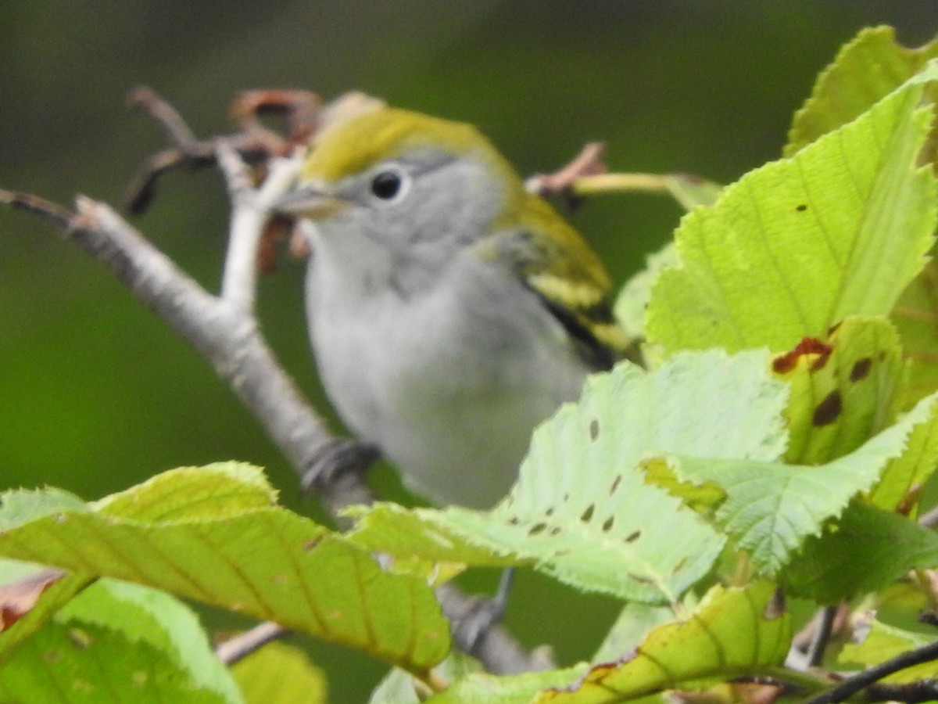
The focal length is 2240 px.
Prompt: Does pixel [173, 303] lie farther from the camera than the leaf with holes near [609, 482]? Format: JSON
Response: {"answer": true}

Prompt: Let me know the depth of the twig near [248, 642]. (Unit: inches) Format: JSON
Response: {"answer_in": 16.5}

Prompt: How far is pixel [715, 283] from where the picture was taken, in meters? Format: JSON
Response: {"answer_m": 0.358}

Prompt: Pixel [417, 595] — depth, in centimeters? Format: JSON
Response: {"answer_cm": 33.9}

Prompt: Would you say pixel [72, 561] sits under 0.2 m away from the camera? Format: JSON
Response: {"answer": false}

